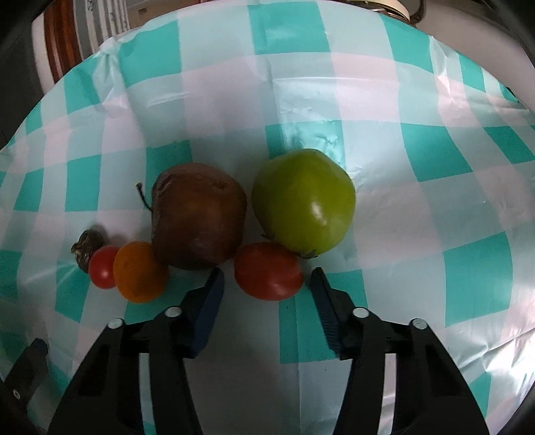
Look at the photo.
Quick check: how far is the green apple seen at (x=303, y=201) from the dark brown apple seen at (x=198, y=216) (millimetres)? 52 millimetres
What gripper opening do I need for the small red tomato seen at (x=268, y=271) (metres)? 0.038 metres
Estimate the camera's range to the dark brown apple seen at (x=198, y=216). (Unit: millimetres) 97 millimetres
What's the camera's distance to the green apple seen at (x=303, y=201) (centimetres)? 9.9 centimetres
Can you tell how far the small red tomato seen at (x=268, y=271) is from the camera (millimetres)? 105 millimetres
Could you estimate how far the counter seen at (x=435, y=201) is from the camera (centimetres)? 11.0 centimetres
